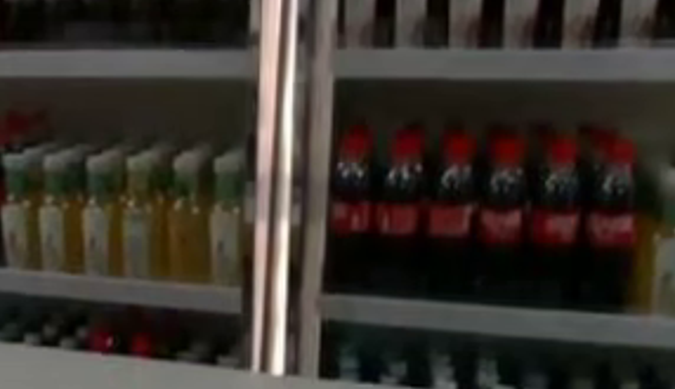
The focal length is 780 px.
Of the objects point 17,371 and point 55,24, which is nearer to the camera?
point 17,371

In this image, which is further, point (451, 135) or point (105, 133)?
point (105, 133)

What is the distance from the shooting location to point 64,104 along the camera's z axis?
1516 mm

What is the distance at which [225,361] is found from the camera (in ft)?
4.178

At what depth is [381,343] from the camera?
1364 mm

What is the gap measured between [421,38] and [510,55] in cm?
13.1

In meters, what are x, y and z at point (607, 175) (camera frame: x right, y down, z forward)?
(0.354, -0.022, 1.141)

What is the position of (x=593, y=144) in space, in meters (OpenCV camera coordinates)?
(0.360, -0.068, 1.226)

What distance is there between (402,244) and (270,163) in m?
0.246

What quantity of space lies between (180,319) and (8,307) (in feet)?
1.229

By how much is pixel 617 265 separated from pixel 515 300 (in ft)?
0.460

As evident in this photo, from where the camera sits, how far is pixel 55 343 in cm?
134.2

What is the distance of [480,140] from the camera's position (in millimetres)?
1356

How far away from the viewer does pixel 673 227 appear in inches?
44.65

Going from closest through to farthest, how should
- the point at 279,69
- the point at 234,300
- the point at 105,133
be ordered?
the point at 279,69
the point at 234,300
the point at 105,133

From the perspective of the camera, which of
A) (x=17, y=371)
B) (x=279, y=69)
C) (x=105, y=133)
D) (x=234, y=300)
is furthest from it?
(x=105, y=133)

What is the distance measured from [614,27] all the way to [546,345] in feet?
1.682

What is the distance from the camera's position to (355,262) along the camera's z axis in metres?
1.192

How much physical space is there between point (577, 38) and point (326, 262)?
45.8 centimetres

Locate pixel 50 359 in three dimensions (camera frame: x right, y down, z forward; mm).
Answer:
(-255, 147, 658)

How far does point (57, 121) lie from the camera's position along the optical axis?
1524 millimetres

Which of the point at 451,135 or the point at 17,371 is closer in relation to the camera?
the point at 17,371

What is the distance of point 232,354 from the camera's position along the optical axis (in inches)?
52.65
